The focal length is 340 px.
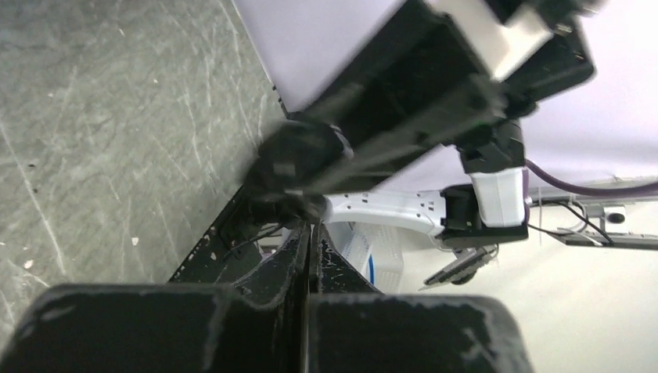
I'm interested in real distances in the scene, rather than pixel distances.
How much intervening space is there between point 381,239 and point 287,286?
1.074 m

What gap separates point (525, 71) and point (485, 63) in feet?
0.251

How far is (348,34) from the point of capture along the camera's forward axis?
661mm

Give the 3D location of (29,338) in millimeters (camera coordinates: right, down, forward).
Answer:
(-28, 14, 31)

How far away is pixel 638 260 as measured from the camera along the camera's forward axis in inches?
41.00

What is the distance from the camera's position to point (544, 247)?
1113 mm

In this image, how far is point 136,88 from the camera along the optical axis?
435 mm

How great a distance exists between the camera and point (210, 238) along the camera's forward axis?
1.709ft

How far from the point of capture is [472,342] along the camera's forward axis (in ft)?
0.104

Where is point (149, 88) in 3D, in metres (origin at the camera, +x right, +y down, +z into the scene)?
(-0.243, -0.133, 0.454)

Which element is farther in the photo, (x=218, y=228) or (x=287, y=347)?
(x=218, y=228)

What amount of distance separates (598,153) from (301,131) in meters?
0.728

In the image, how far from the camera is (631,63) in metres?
0.551

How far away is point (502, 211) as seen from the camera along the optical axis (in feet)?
1.457

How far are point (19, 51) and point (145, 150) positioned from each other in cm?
15.3

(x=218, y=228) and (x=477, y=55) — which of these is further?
(x=218, y=228)

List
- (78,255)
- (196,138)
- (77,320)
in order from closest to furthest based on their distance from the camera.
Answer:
(77,320) < (78,255) < (196,138)

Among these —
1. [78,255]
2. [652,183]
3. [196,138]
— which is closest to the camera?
[78,255]

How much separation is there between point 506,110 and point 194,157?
0.421m

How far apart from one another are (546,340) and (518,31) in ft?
5.695

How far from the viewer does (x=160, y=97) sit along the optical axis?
467mm

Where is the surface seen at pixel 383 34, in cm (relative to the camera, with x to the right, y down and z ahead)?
(3.0, -8.3, 18.4)

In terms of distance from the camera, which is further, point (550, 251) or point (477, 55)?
point (550, 251)
